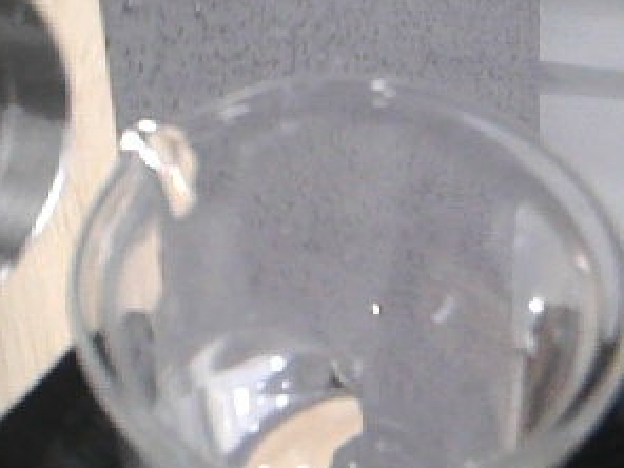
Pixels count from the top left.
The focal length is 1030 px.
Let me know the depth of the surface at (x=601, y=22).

roughly 57.3 centimetres

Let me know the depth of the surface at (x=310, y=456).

roughly 11.0 centimetres

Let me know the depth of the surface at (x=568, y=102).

roughly 60.9 centimetres

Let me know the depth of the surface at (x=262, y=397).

roughly 10.5 centimetres

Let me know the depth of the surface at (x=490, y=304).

roughly 11.5 centimetres

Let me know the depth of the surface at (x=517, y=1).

roughly 55.1 centimetres

